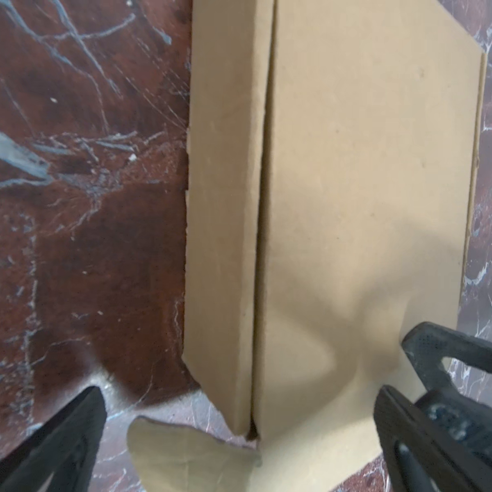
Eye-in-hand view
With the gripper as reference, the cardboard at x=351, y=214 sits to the right.
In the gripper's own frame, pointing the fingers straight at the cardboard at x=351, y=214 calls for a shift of 4.2 centimeters right and 5.2 centimeters up.
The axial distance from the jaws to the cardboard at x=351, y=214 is 3.3 centimeters.
